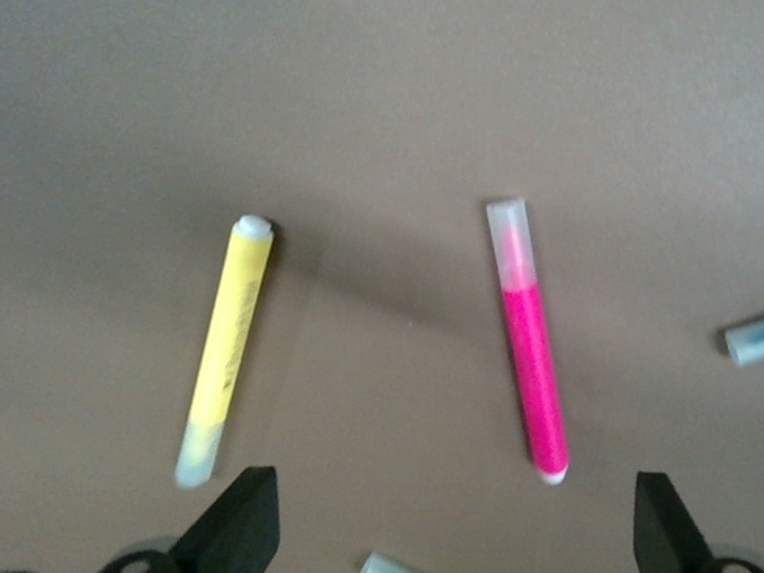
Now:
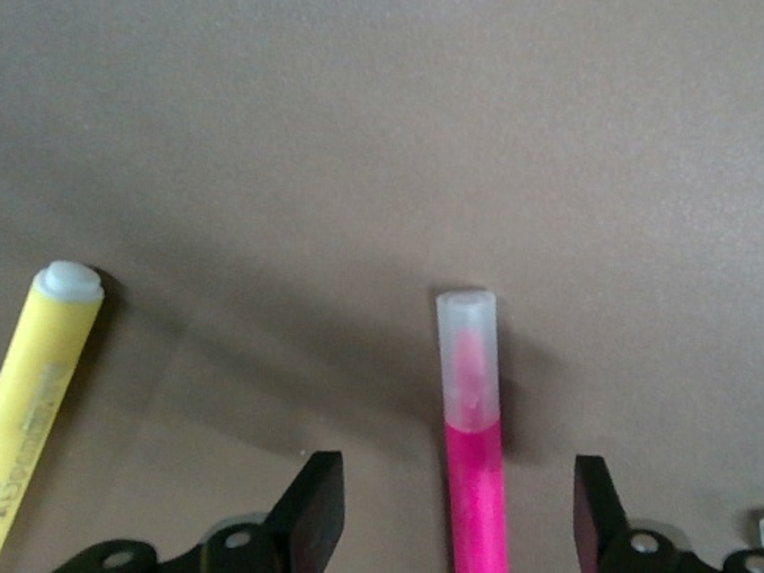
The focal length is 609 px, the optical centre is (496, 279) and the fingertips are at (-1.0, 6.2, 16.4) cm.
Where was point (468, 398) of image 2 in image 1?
[515, 269]
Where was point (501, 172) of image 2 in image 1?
[518, 118]
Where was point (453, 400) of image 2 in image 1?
[504, 271]
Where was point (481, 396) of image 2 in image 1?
[523, 267]
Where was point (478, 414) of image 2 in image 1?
[522, 279]
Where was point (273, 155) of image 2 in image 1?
[366, 128]
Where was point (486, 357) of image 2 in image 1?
[523, 241]
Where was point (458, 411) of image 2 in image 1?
[509, 279]
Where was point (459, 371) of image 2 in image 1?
[506, 252]
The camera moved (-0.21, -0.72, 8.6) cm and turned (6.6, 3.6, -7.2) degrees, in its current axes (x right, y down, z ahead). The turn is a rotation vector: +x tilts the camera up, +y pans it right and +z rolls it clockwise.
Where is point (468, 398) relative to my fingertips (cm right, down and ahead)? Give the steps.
In image 1: (515, 269)
Lens distortion: small
With the camera's turn undone = (515, 269) rotated by (-6.6, -3.6, 7.2) degrees = (473, 339)
Parallax in y = 339 - 398 = -59 px
Pixels from centre = 339 - 279 = 60 px
Depth = (focal length * move down - pixels from centre * move ahead) / parallax = (609 * (-0.72) - 60 * 8.6) / (-59) = (-438.48 - 516) / (-59) = -954.48 / (-59) = 16.2 cm
Right of the camera = (x - centre x) * depth / focal length = (468 - 496) * 16.2 / 609 = -0.7 cm
Down from the camera = (y - centre y) * depth / focal length = (398 - 279) * 16.2 / 609 = 3.2 cm
From the fingertips = (right, down, depth) - fingertips = (-0.7, 3.2, 16.2) - (-1.0, 6.2, 16.4) = (0.3, -3.0, -0.2) cm
If I closed now, would that point be between the fingertips? no
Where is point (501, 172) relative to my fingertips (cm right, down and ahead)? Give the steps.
In image 1: (518, 118)
Lens distortion: small, but the parallax is too slight for a reliable depth
Estimated depth ~ 15.7 cm
Right of the camera = (x - centre x) * depth / focal length = (501 - 496) * 15.7 / 609 = 0.1 cm
Down from the camera = (y - centre y) * depth / focal length = (172 - 279) * 15.7 / 609 = -2.8 cm
From the fingertips = (right, down, depth) - fingertips = (0.1, -2.8, 15.7) - (-1.0, 6.2, 16.4) = (1.1, -9.0, -0.7) cm
If I closed now, would that point be between the fingertips? no
